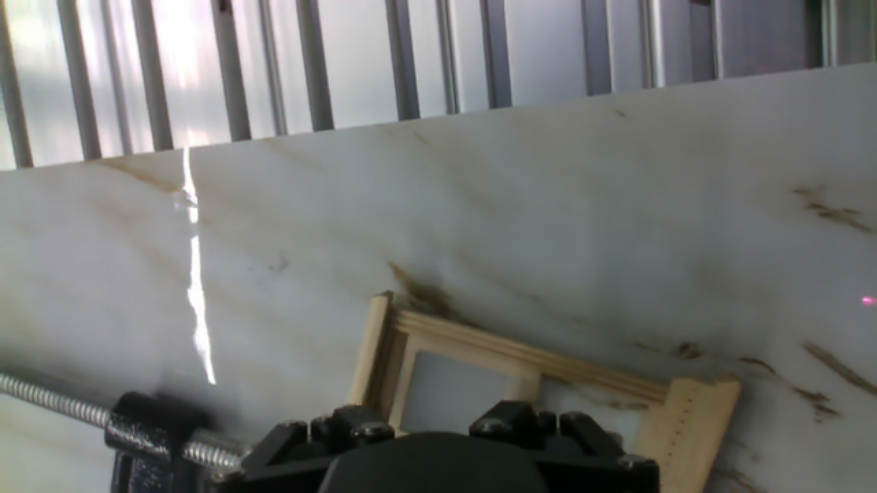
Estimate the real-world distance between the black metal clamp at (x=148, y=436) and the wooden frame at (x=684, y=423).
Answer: 23cm.
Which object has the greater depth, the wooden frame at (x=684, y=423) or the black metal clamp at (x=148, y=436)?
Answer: The black metal clamp.
